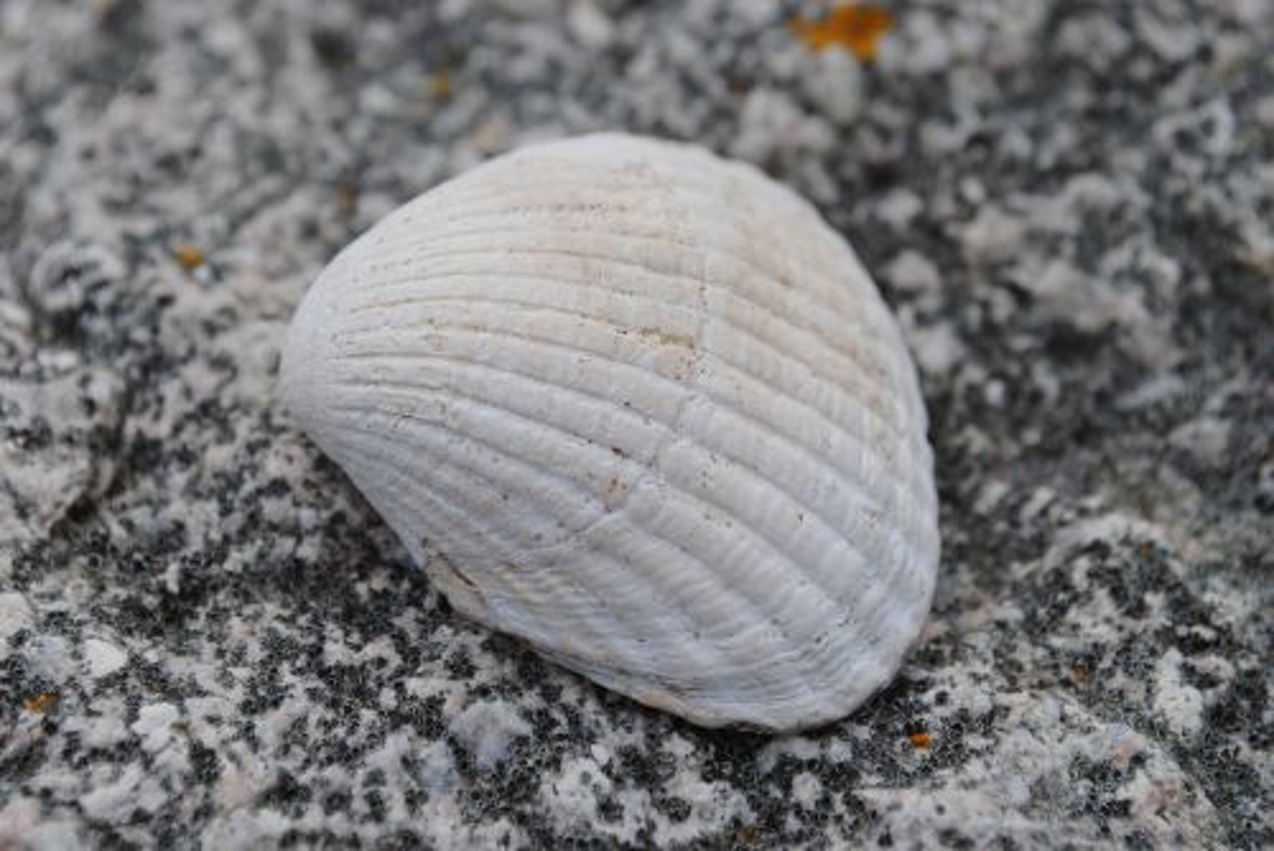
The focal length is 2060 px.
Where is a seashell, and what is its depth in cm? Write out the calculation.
Position in the image: (638, 426)
Opposite edges: (363, 238), (918, 625)
Size in pixels = √((918 - 363)² + (625 - 238)²) = 677 px
Real size ≈ 3.4 cm
Depth = focal length × real size / size in pixels = 2060 × 3.4 / 677 = 10.3 cm
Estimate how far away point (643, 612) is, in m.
0.102
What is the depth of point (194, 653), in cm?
10.3
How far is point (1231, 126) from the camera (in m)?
0.125
